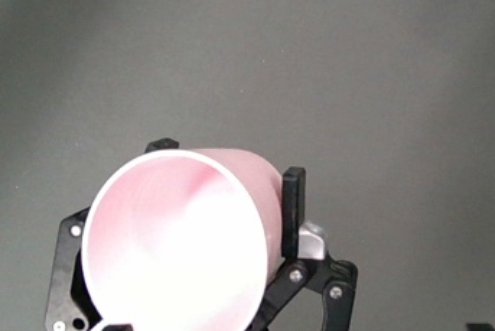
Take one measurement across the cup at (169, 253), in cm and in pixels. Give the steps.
Real size: about 7.2 cm
Edge pixels: (81, 253), (267, 253)
Apparent size = 267 - 81 = 186 px
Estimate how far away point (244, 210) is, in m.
0.225
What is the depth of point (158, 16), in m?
0.599
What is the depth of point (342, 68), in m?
0.600
